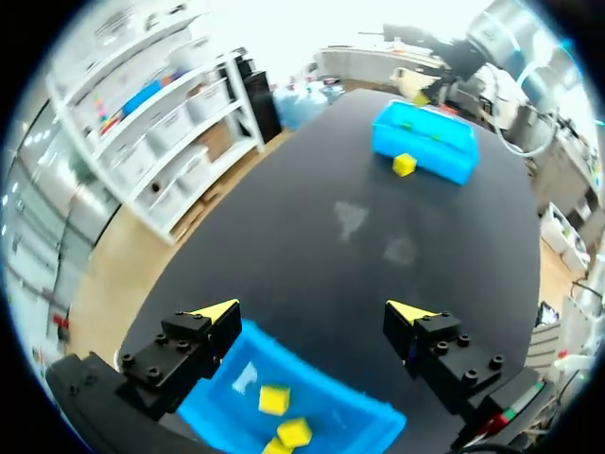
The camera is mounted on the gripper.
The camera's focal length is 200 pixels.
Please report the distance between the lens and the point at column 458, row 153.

It's 10.7 inches away.

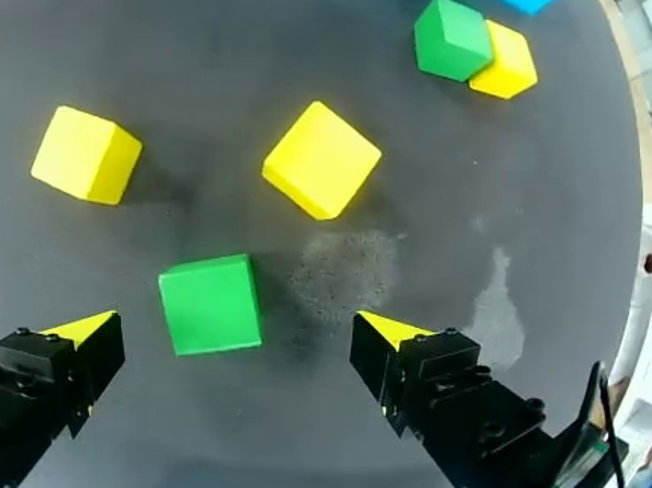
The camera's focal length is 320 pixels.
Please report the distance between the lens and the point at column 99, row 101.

It's 4.3 inches away.

